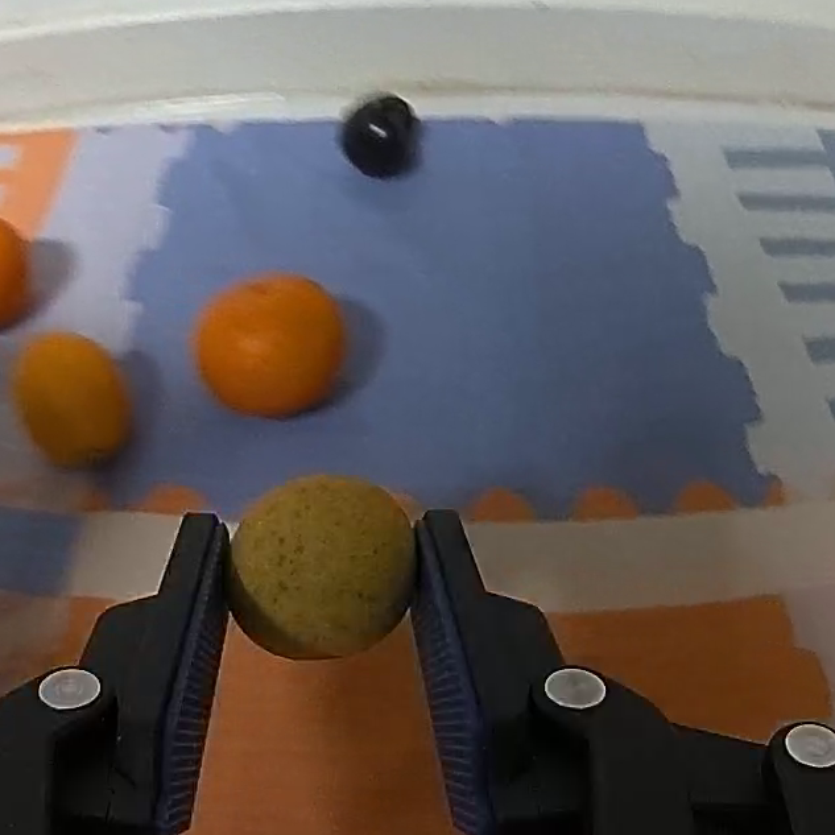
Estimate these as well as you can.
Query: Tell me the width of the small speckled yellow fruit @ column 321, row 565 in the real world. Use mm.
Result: The small speckled yellow fruit @ column 321, row 565: about 26 millimeters.
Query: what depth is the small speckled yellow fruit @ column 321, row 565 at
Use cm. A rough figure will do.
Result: The depth is 10 centimeters.
